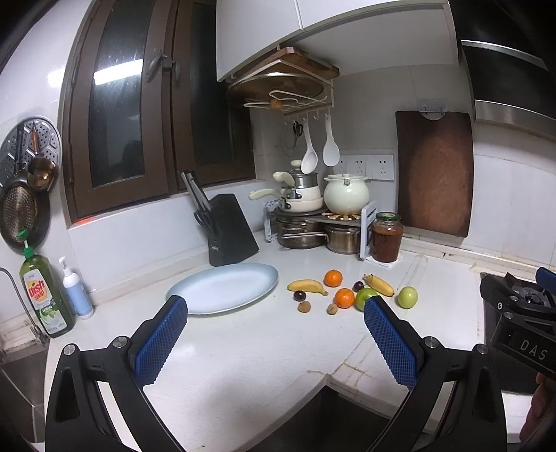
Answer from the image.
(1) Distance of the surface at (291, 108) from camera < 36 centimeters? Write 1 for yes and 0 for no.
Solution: 0
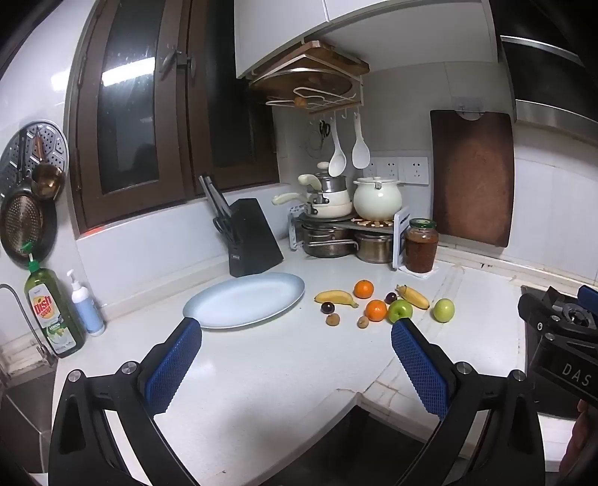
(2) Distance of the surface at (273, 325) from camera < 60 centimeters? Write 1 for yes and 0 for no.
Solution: 1
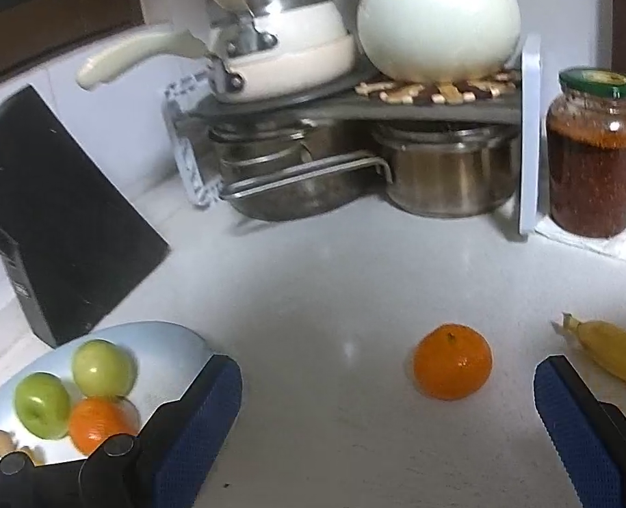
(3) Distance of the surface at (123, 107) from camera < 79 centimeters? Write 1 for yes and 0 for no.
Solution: 1
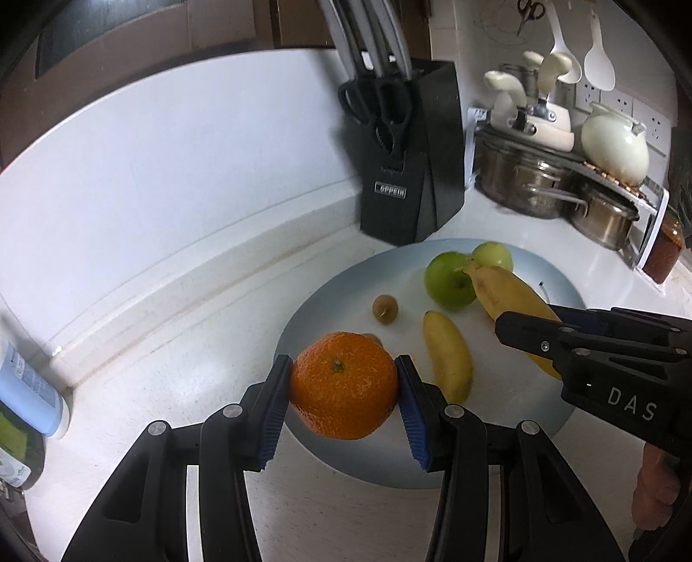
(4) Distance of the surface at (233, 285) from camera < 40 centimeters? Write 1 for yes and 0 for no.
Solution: 1
